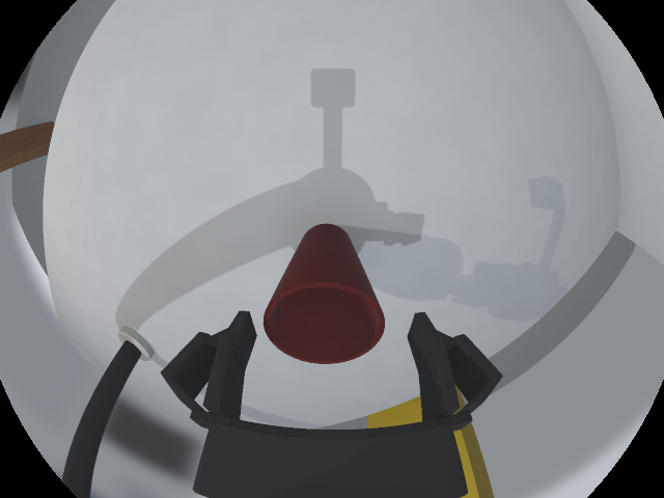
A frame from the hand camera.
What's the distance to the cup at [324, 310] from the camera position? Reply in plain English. Its depth is about 0.173 m.
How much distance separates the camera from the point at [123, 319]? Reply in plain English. Close to 0.281 m.
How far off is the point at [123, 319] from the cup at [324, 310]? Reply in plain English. My estimate is 0.422 m.
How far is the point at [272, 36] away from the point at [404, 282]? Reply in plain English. ~0.276 m
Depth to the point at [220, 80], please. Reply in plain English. That's 0.137 m.
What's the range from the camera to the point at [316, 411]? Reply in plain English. 0.400 m, roughly.
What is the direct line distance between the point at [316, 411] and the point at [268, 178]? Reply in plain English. About 0.475 m apart.
